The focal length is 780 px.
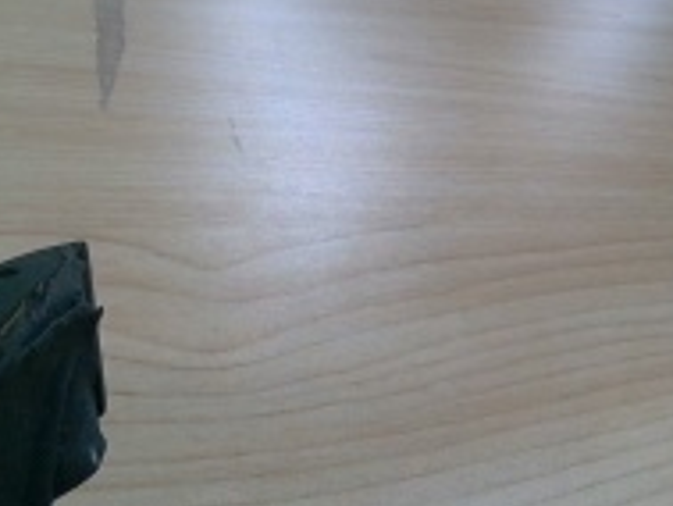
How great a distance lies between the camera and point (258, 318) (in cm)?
16.9

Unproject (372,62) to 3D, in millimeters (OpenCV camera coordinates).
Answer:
(13, -67, 273)

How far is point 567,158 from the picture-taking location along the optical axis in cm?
24.8

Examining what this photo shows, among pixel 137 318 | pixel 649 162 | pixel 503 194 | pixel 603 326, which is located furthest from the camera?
pixel 649 162

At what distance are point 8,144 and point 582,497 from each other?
0.159 meters

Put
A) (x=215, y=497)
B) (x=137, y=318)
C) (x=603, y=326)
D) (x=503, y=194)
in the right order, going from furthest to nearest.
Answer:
(x=503, y=194)
(x=603, y=326)
(x=137, y=318)
(x=215, y=497)

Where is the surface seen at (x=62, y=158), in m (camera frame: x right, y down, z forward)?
(-0.069, -0.024, 0.198)

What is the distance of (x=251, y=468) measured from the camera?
0.140 metres

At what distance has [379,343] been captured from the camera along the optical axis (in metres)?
0.170

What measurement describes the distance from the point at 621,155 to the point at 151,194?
155mm

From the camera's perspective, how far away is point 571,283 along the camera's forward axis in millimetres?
199

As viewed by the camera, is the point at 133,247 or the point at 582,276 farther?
the point at 582,276

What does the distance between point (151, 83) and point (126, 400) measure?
11.8 cm

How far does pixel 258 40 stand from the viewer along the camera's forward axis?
10.55 inches

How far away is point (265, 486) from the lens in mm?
138

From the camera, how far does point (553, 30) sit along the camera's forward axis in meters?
0.330

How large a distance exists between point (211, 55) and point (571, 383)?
155mm

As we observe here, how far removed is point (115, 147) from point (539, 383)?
123 mm

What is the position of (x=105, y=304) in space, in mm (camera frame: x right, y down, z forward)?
(-49, 11, 164)

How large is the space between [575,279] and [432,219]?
0.041m

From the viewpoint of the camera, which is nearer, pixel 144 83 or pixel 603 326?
pixel 603 326

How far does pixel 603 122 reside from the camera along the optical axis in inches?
10.71

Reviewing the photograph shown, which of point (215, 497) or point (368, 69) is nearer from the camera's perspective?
point (215, 497)
